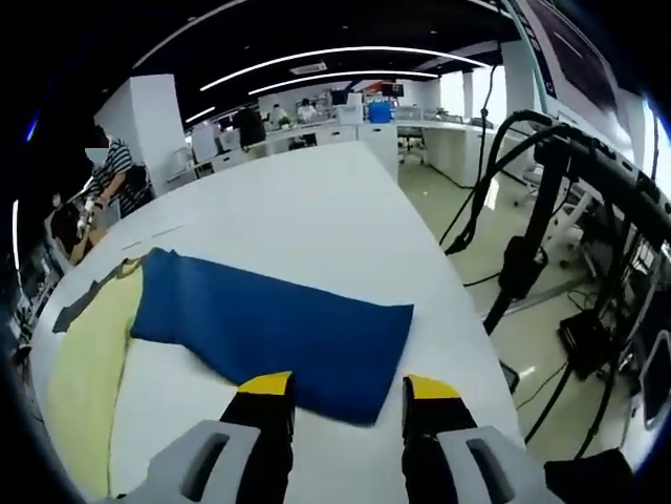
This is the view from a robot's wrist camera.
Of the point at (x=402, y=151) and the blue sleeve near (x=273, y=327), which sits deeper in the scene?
The point at (x=402, y=151).
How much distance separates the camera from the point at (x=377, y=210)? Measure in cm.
26.7 centimeters.
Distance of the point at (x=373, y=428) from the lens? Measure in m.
0.100 meters.
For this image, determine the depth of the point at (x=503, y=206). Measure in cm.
191.5 centimeters.
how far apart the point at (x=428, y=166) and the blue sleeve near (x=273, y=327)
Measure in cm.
345.3 centimeters.
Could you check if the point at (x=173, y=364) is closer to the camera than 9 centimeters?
Nope.
